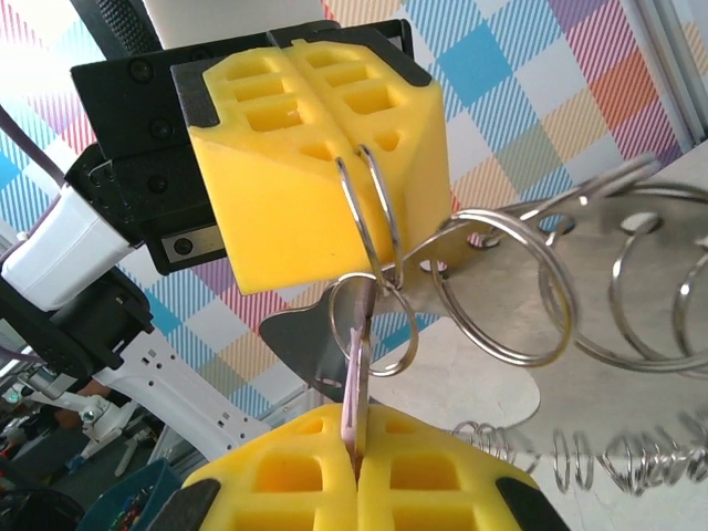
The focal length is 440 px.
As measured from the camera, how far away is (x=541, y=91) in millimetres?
675

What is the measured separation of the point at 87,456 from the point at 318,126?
1597mm

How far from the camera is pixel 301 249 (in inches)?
3.01

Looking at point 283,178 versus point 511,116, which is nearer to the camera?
point 283,178

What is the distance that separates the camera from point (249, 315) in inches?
31.20

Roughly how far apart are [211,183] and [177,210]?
6.2 cm

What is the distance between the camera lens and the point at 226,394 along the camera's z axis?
33.57 inches

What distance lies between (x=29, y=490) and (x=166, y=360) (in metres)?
3.380

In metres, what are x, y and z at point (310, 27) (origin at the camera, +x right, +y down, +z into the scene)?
(-0.010, -0.065, 0.117)

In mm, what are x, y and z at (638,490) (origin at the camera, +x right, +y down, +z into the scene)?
(245, 189, 363)

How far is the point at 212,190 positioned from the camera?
0.260 feet

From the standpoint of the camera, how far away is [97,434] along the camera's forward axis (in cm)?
127.6

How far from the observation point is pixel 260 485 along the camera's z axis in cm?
6.7

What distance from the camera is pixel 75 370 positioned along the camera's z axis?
404 millimetres

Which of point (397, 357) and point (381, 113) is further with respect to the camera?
point (397, 357)

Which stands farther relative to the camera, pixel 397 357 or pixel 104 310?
pixel 397 357

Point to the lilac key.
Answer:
[354, 382]

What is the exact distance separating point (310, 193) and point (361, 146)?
0.011 meters
